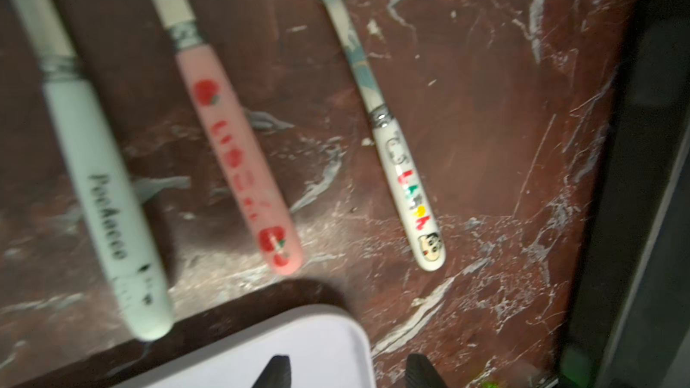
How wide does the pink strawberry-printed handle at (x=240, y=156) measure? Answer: About 1.3 cm.
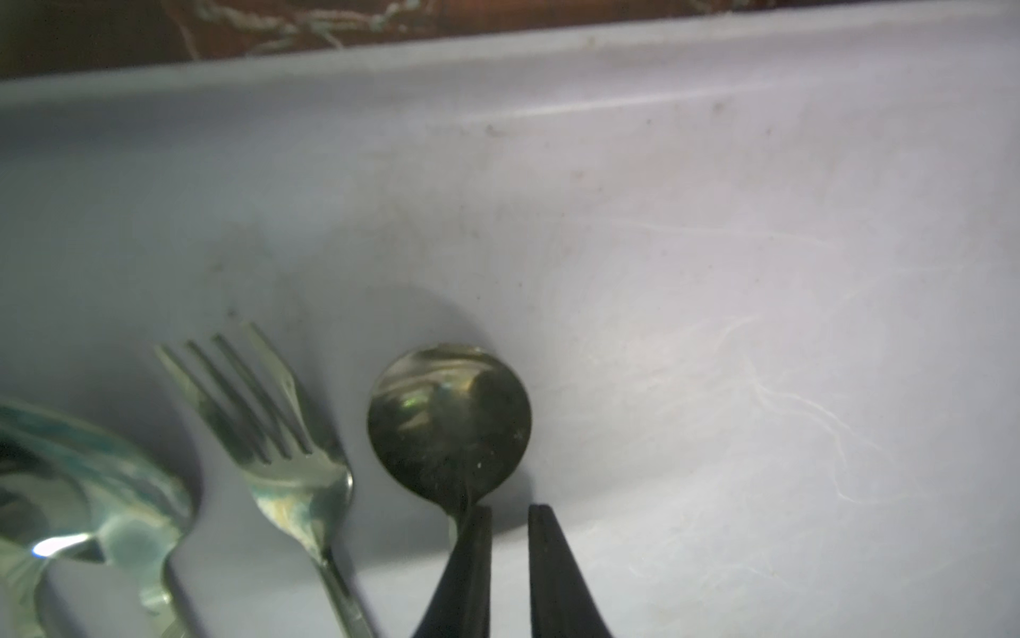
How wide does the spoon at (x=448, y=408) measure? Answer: About 3.9 cm.
